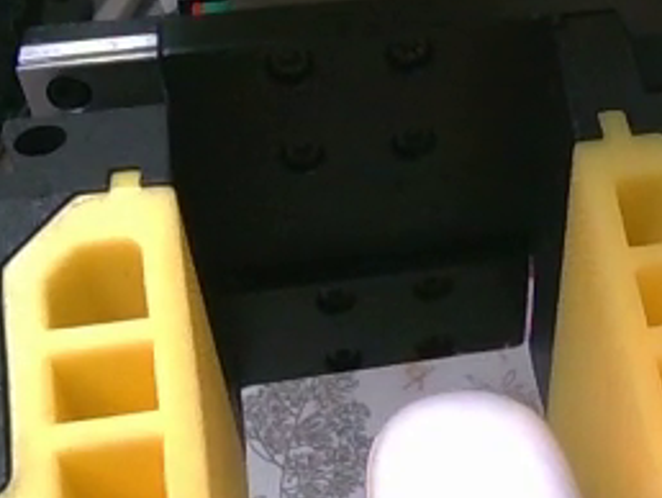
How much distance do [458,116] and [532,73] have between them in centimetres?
1.2

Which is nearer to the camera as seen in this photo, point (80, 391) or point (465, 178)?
point (80, 391)

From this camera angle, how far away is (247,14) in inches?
5.45

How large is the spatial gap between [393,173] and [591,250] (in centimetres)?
4.0

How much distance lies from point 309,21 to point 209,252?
42 mm

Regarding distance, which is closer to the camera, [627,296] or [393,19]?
[627,296]

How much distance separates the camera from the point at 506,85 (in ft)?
0.468

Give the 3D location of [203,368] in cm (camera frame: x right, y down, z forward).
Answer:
(-1.4, 1.4, 12.1)

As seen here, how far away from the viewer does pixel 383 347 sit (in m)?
0.173

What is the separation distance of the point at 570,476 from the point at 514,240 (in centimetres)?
7.6

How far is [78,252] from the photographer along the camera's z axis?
120 millimetres

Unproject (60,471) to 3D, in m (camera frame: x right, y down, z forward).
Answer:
(-0.028, 0.023, 0.109)

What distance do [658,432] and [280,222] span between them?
7.1 centimetres

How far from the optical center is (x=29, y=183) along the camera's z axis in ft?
0.413

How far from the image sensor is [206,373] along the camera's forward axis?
12.4cm

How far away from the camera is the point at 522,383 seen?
41.6 centimetres

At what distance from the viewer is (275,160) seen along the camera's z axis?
148mm

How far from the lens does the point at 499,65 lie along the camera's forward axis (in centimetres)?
13.9

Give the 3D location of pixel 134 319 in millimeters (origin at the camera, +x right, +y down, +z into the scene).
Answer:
(-23, 9, 127)

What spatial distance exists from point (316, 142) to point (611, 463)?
0.061 m
